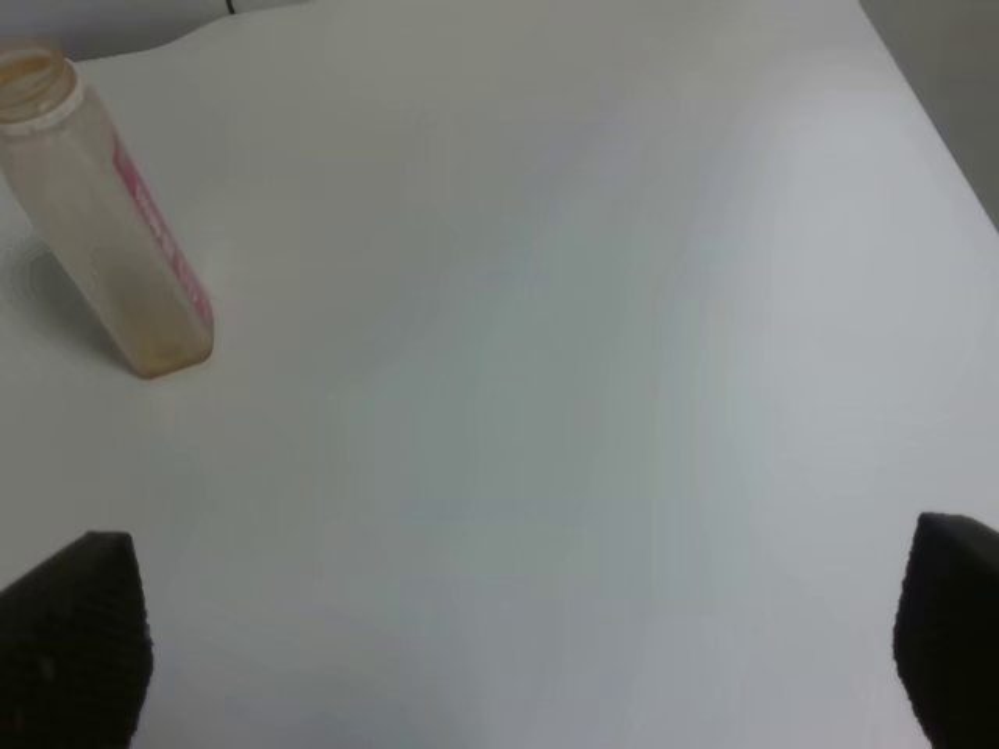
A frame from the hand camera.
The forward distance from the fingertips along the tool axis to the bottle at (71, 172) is 10 inches.
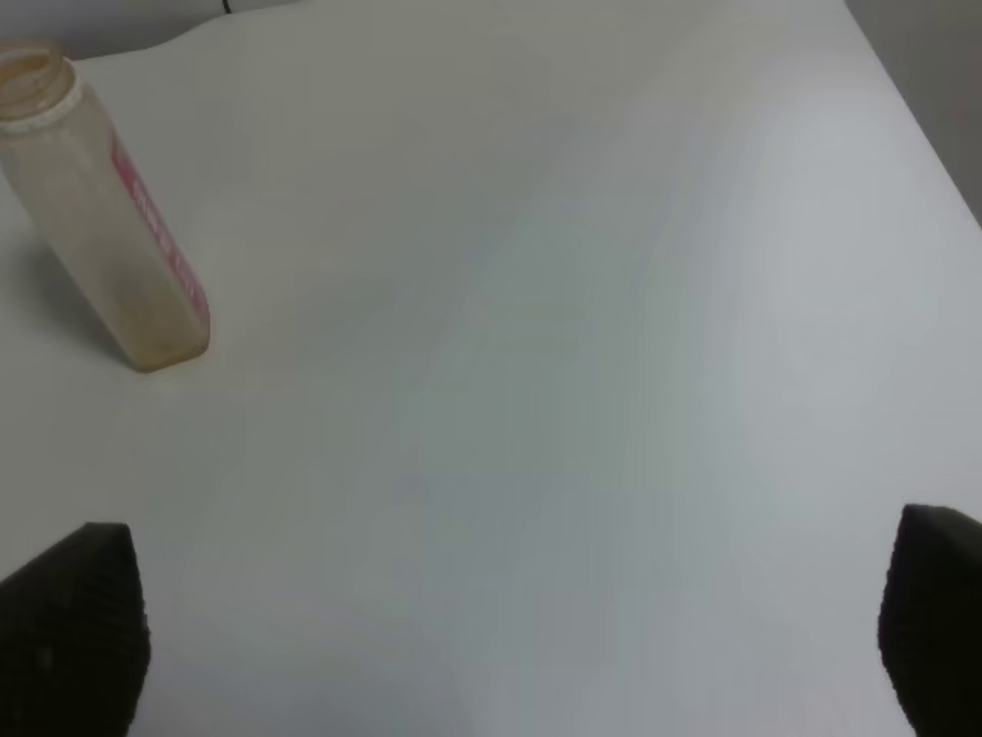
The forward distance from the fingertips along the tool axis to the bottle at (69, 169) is 10 inches.
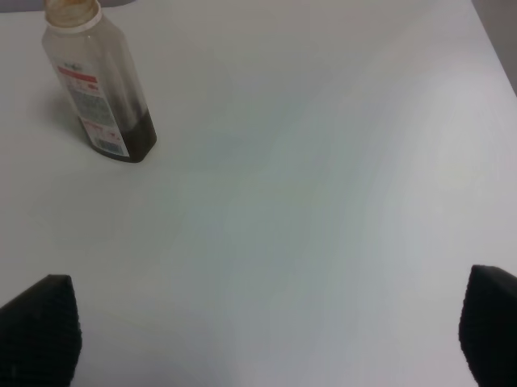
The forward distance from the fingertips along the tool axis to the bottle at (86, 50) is 10 inches.
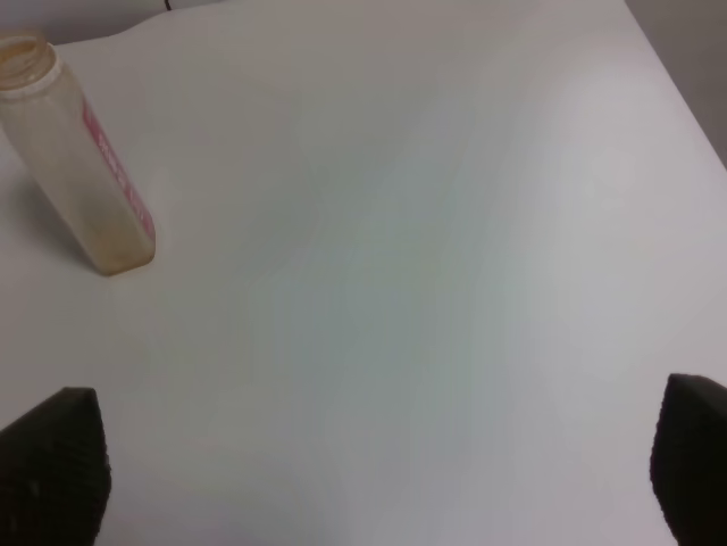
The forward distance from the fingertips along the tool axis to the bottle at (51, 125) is 10 inches.
